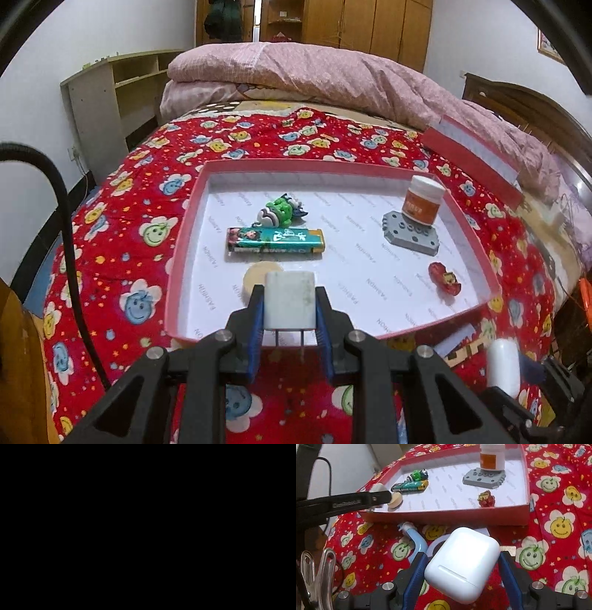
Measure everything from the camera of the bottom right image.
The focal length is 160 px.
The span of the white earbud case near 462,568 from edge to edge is 40 mm.
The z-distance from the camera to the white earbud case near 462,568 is 101 mm.
